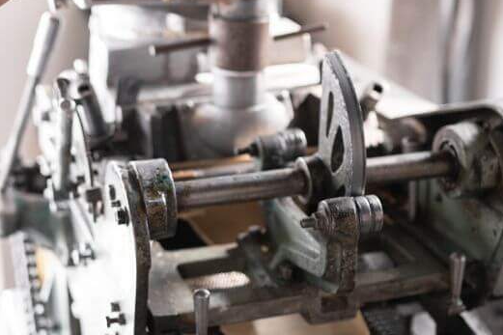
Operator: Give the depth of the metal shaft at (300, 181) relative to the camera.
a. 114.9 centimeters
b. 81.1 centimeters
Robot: a
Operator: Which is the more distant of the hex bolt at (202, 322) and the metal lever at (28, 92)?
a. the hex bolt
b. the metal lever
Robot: b
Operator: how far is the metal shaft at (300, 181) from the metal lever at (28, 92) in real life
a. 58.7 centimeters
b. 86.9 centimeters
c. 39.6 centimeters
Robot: c
